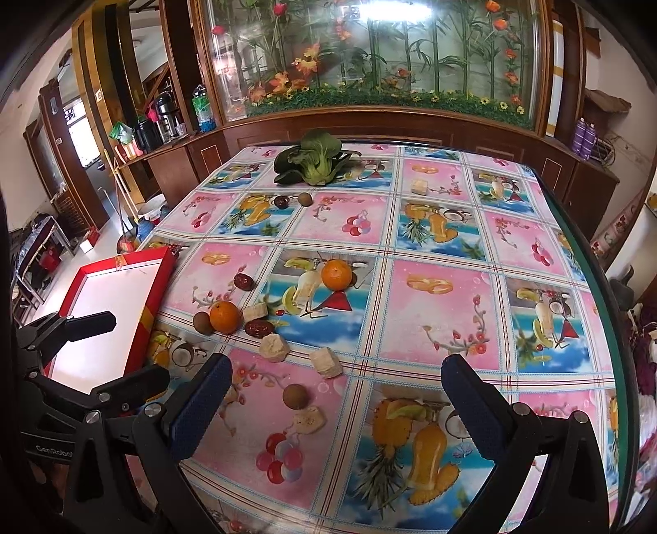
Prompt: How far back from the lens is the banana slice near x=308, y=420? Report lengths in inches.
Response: Its depth is about 7.5 inches.

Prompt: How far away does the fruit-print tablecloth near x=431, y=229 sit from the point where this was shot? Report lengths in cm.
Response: Approximately 33.3 centimetres.

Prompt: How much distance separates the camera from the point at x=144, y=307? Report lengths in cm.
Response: I'd say 24.6 centimetres.

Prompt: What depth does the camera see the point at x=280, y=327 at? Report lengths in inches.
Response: It's 10.0 inches away.

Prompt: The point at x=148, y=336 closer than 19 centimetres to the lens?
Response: no

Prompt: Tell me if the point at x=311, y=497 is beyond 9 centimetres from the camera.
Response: yes

